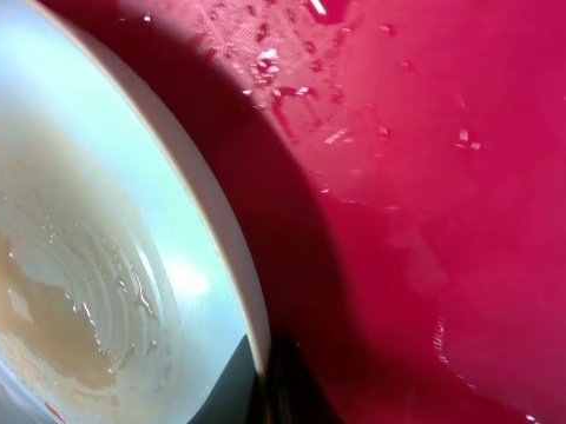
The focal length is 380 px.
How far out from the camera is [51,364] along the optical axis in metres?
0.138

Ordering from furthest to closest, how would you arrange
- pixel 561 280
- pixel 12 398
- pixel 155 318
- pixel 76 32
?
pixel 12 398 → pixel 155 318 → pixel 76 32 → pixel 561 280

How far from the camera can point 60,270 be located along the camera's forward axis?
12.2 centimetres

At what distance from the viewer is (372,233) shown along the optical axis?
0.256ft

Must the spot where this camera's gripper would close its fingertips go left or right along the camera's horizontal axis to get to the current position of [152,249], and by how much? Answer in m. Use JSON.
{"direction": "left", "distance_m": 0.031}

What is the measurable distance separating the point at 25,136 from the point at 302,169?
0.085 m

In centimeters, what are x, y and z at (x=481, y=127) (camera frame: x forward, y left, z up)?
(6.5, -3.3, 1.4)

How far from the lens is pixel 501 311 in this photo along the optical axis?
0.238 feet

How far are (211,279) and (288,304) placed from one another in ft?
0.066

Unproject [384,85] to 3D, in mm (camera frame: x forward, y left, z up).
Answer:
(69, -18, 23)

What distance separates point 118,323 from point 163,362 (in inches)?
0.74

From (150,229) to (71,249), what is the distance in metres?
0.037

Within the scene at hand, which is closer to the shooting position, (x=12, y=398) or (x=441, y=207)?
(x=441, y=207)

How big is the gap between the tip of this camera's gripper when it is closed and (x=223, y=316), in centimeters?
1.4

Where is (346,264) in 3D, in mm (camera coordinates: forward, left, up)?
(82, -13, -11)

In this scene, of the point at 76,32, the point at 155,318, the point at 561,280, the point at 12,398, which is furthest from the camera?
the point at 12,398

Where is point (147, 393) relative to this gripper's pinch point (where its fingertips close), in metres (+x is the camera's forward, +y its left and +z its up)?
(0.026, 0.039, -0.024)

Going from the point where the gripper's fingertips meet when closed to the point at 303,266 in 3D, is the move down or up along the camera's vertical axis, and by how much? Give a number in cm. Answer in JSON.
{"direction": "up", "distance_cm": 2.2}

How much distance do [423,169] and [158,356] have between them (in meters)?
0.092

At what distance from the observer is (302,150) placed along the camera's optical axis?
0.078 metres

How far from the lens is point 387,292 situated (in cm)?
8.1

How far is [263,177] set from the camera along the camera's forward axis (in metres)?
0.084

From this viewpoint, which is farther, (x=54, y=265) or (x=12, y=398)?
(x=12, y=398)

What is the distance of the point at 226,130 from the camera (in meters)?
0.084

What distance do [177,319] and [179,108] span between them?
2.25 inches

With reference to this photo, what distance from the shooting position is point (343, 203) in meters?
0.078

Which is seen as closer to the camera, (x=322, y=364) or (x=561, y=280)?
(x=561, y=280)
